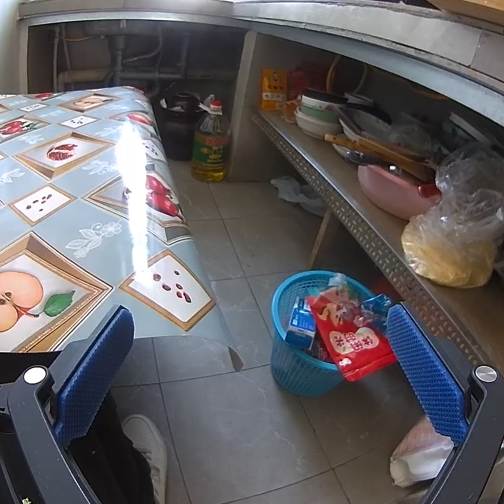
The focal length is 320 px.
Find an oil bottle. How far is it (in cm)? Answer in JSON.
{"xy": [211, 138], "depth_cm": 124.7}
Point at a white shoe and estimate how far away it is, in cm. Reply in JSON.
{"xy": [146, 437], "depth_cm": 45.8}
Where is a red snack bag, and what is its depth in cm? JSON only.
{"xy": [360, 351], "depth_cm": 52.2}
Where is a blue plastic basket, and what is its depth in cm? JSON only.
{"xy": [303, 374], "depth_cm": 56.2}
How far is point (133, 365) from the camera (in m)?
0.63
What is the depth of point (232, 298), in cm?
86.0
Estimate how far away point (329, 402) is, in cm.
64.0
